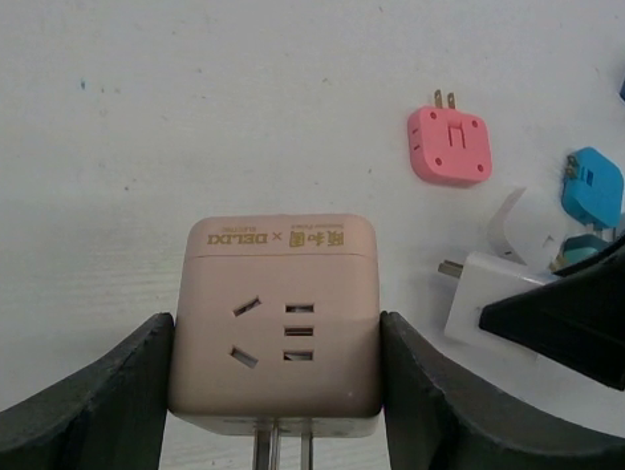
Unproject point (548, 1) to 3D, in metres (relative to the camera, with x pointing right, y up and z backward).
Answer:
(0.231, 0.228, -0.503)

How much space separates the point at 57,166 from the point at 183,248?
0.256 feet

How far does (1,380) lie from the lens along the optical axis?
0.777 ft

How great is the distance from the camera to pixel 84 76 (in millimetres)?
285

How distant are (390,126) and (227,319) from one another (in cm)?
27.2

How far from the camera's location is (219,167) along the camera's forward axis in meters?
0.309

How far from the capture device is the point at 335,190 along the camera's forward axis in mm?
342

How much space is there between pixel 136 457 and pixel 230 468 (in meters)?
0.188

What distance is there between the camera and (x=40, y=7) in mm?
283

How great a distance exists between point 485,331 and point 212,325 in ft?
0.732

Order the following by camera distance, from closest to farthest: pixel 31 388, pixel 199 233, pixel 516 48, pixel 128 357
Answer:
pixel 128 357
pixel 199 233
pixel 31 388
pixel 516 48

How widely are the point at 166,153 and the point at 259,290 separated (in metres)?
0.183

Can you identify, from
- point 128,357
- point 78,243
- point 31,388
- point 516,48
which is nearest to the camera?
point 128,357

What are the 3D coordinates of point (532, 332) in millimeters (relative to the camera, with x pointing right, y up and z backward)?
(124, -55, -292)

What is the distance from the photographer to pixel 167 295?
0.279 m

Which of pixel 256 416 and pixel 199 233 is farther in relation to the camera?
pixel 199 233

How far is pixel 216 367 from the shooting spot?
0.130 metres

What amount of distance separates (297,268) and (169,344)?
0.039 meters

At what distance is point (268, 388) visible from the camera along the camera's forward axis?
12.7 centimetres

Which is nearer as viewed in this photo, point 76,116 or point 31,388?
point 31,388

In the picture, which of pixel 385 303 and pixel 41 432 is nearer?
pixel 41 432

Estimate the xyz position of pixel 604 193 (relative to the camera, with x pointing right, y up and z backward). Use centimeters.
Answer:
(25.3, 3.6, -44.6)

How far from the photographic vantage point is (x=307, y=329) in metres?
0.133
